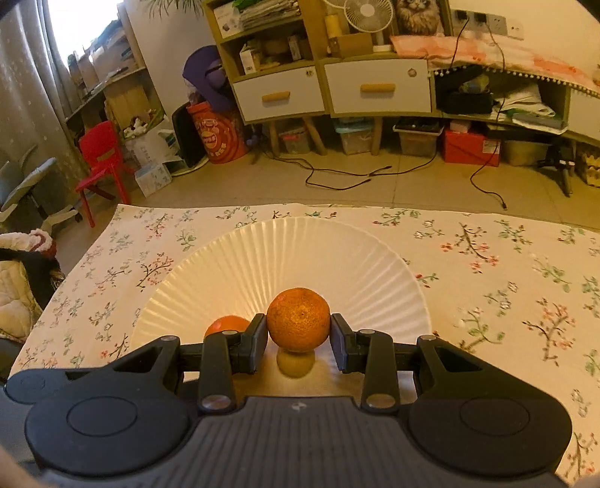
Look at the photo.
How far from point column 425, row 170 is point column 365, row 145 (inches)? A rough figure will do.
about 11 in
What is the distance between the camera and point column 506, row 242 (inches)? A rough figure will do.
about 8 in
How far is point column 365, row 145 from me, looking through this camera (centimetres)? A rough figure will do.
about 103 cm
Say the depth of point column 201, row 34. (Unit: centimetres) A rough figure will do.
about 102 cm
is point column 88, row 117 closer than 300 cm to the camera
yes
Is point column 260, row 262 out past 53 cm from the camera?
no
